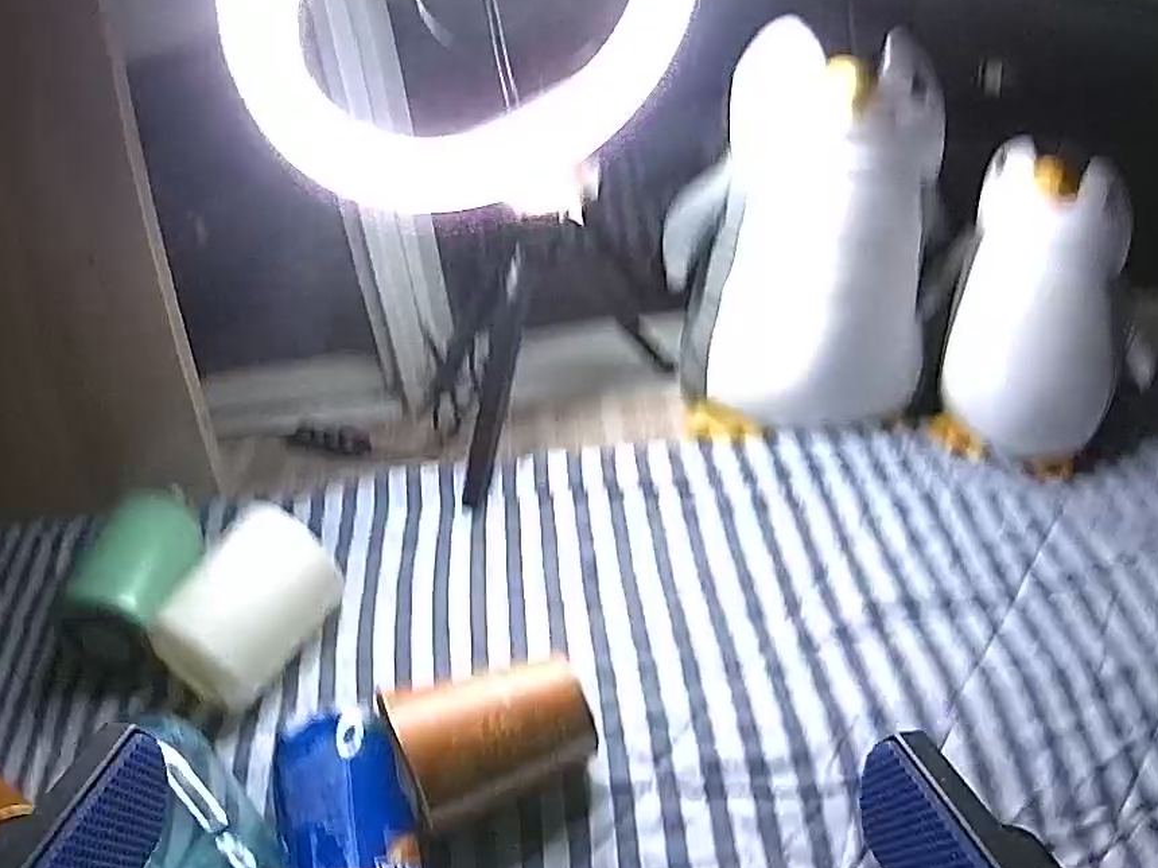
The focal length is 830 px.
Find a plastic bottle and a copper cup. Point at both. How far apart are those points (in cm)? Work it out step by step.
Plastic bottle: pixel (218, 863), depth ≈ 32.3 cm
Copper cup: pixel (480, 740), depth ≈ 33.7 cm
Offset across the image ≈ 13.0 cm
Depth offset = 33.7 − 32.3 = 1.4 cm
Distance = √(offset across the image² + depth offset²) = √(13.0² + 1.4²) = 13.1 cm
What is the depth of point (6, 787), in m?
0.355
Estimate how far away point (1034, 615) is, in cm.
39.5
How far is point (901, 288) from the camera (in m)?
0.491
